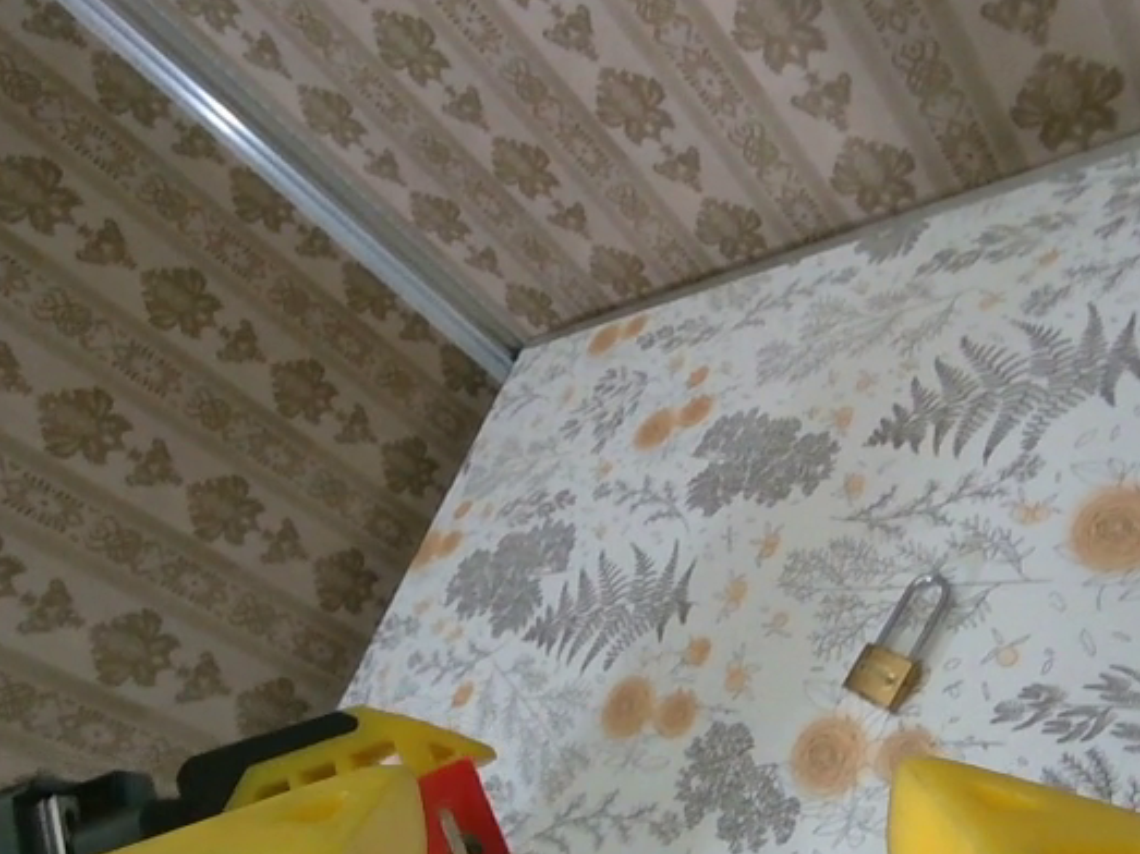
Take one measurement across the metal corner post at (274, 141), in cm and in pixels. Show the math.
Real span: about 5.3 cm
Opposite edges: (252, 168), (287, 127)
Span in the image = sqrt((287 - 252)^2 + (168 - 127)^2) = 54 px
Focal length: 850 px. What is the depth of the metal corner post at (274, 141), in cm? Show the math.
Depth = focal length * real span / span in the image = 850 * 5.3 / 54 = 83.4 cm
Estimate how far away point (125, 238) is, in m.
0.745
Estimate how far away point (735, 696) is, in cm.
47.5
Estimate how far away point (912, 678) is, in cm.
40.6
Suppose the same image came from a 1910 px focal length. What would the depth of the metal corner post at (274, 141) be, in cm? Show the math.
Depth = focal length * real span / span in the image = 1910 * 5.3 / 54 = 187.5 cm
